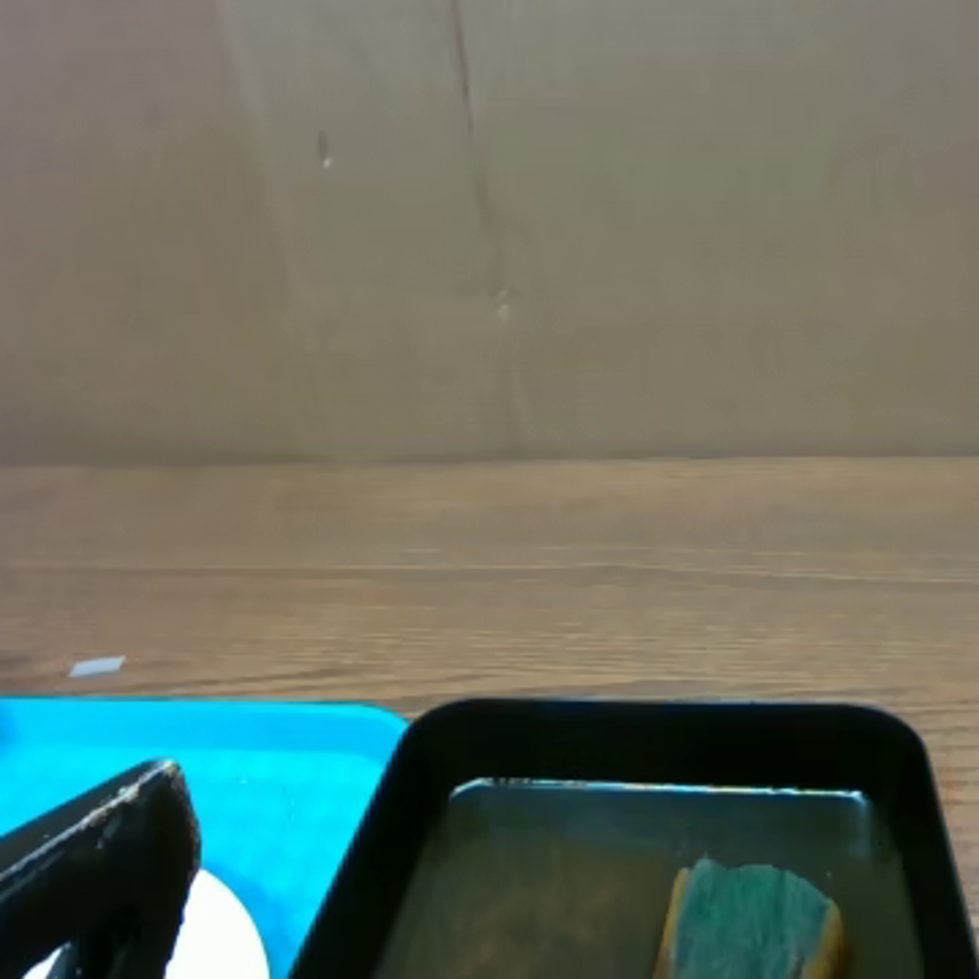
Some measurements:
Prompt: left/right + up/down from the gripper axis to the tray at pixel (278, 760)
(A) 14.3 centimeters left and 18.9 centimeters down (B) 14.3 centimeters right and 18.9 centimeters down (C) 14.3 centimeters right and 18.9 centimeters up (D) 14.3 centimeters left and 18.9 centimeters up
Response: (A)

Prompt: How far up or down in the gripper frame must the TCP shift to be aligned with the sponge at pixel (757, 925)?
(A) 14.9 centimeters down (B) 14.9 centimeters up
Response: (A)

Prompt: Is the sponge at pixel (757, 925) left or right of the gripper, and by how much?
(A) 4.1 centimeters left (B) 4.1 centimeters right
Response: (B)

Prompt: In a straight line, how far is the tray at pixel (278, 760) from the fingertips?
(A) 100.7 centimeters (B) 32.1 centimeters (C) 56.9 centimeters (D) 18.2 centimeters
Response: (B)

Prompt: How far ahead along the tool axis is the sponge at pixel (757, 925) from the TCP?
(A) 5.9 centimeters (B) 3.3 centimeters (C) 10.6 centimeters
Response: (C)

